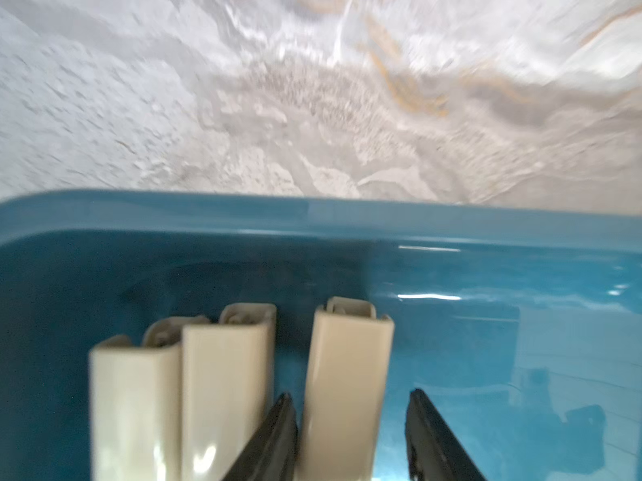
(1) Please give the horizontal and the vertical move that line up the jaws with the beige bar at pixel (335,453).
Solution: 0.5 cm left, 0.4 cm down
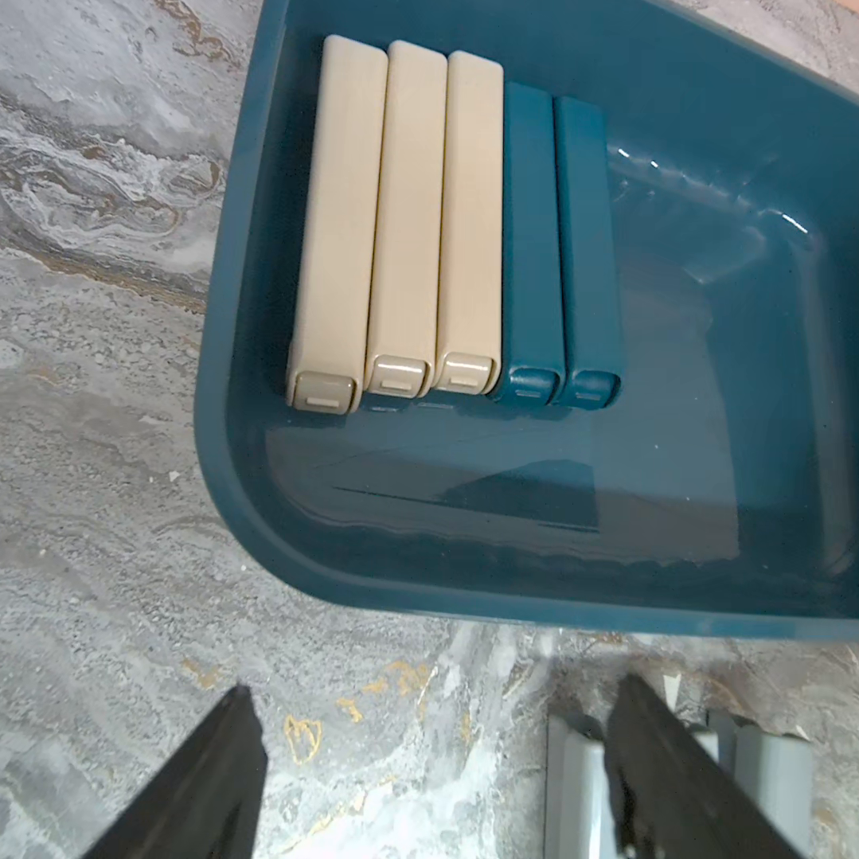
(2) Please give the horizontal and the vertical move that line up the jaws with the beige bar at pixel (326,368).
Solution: 4.0 cm left, 0.9 cm up
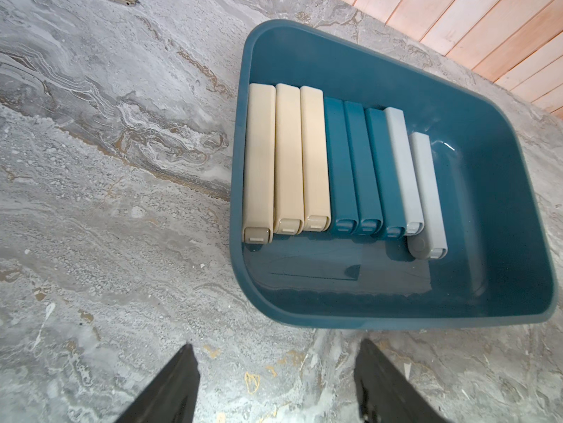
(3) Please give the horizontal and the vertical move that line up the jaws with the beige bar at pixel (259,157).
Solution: 1.7 cm left, 3.6 cm up
